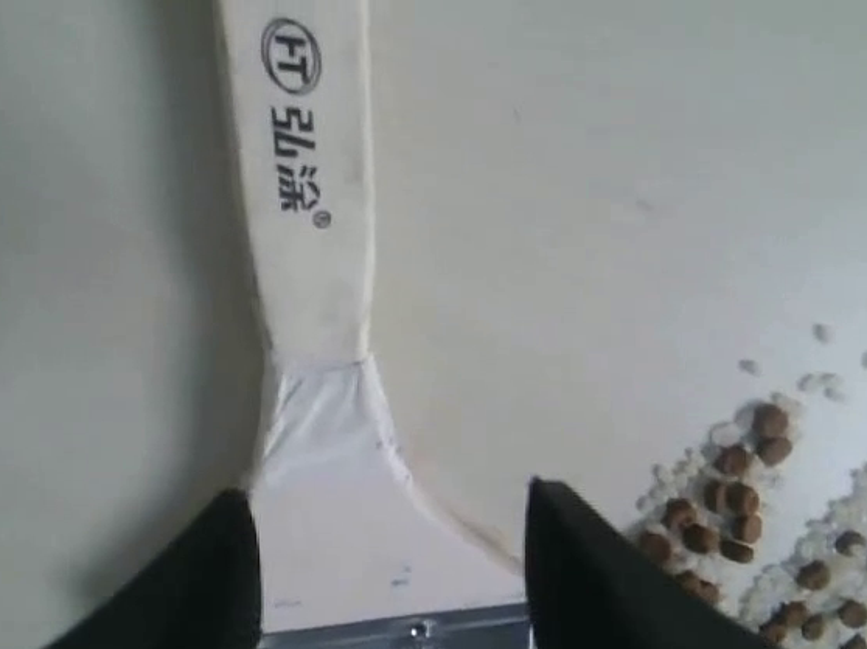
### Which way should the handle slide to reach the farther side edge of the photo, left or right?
right

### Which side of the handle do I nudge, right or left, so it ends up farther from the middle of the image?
right

